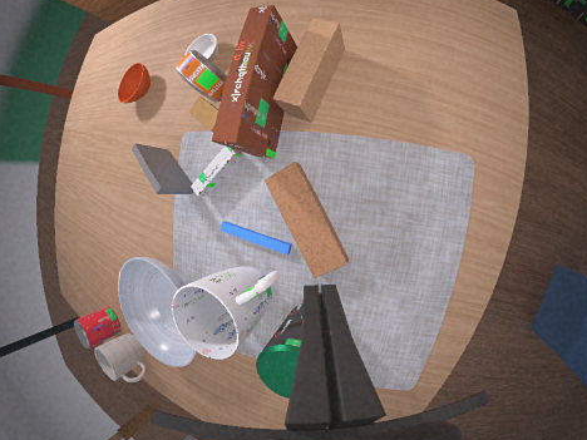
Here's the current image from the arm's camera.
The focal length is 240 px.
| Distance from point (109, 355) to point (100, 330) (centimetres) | 7.9 |
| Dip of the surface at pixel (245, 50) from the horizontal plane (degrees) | 0 |
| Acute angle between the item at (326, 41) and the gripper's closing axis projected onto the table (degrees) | 66 |
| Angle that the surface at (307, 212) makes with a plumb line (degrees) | 90 |
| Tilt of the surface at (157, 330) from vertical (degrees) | 45 |
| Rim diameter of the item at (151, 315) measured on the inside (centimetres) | 18.8 |
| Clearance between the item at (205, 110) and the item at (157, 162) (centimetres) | 7.1 |
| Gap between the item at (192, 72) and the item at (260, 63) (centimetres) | 4.1 |
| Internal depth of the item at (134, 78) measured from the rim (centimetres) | 3.4 |
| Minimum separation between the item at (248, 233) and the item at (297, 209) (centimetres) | 1.4 |
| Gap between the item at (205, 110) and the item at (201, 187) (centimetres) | 4.5 |
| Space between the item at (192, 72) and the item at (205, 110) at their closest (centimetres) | 1.0 |
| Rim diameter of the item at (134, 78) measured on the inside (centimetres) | 8.1 |
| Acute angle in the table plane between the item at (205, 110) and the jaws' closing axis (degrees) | 41 |
